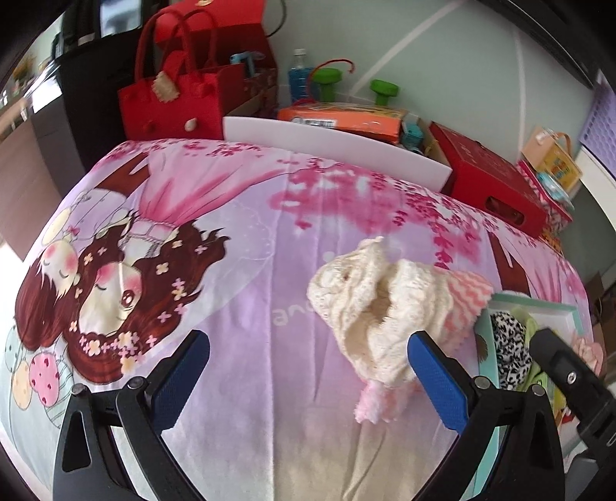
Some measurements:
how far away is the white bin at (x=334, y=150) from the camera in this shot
The white bin at (x=334, y=150) appears at a camera distance of 357 millimetres.
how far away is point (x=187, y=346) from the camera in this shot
Point (x=187, y=346) appears at a camera distance of 88 millimetres.
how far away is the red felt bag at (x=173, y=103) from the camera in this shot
The red felt bag at (x=173, y=103) appears at a camera distance of 336 millimetres.
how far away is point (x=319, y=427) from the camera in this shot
Point (x=319, y=427) appears at a camera distance of 143 millimetres.
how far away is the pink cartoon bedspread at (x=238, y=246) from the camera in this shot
The pink cartoon bedspread at (x=238, y=246) appears at a camera distance of 225 millimetres.
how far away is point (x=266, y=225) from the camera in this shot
Point (x=266, y=225) appears at a camera distance of 246 millimetres.
